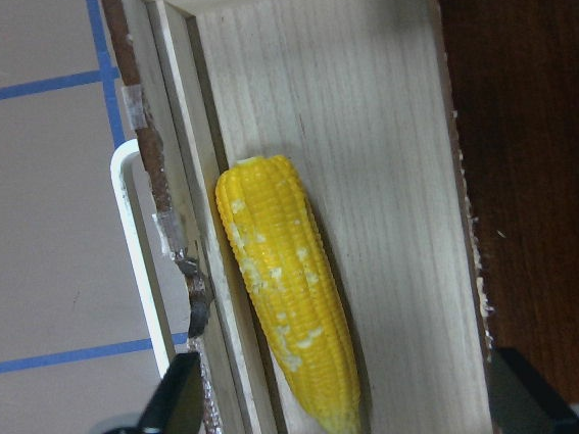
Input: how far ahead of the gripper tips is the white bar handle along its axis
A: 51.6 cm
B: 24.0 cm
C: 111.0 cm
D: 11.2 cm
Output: D: 11.2 cm
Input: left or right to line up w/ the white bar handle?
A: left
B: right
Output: A: left
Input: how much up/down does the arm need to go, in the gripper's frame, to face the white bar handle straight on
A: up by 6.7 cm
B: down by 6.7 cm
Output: A: up by 6.7 cm
